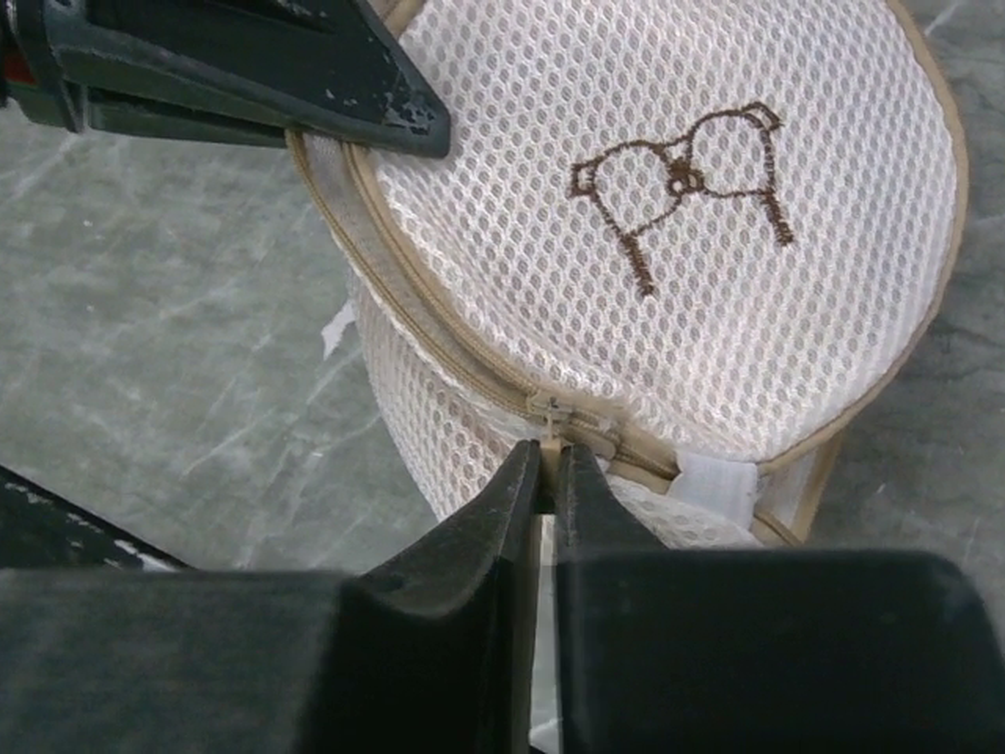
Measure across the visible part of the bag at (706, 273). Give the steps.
Physical size ~ 14.9 cm
Endpoints: (357, 273), (949, 273)
Apparent size = 949 - 357 = 592 px
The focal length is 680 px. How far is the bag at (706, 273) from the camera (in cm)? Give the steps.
Depth = focal length * physical size / apparent size = 680 * 14.9 / 592 = 17.1 cm
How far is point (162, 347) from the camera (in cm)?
30.8
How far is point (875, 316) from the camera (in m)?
0.173
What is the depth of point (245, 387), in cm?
29.7
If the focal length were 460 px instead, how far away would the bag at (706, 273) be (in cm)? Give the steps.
Depth = focal length * physical size / apparent size = 460 * 14.9 / 592 = 11.6 cm
